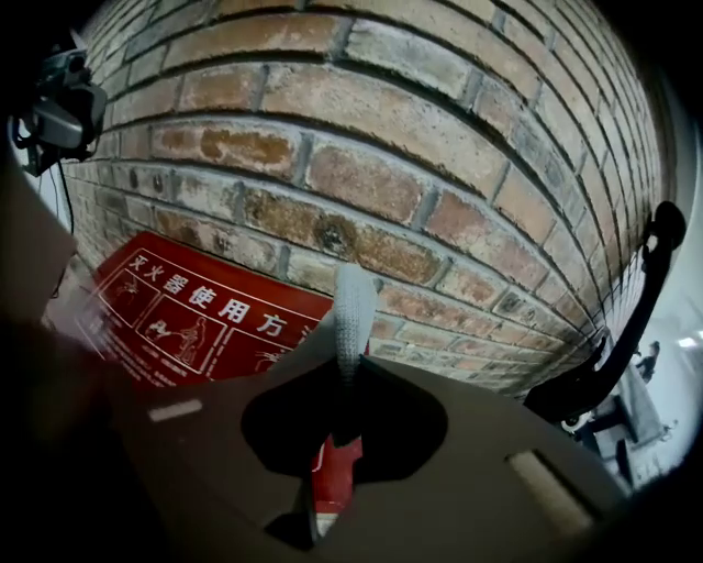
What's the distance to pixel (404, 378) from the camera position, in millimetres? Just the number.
69
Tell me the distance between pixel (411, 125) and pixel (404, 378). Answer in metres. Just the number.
0.184
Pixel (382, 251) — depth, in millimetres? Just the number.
179
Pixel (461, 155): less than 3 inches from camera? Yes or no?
No
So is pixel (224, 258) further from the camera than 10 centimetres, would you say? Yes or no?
Yes
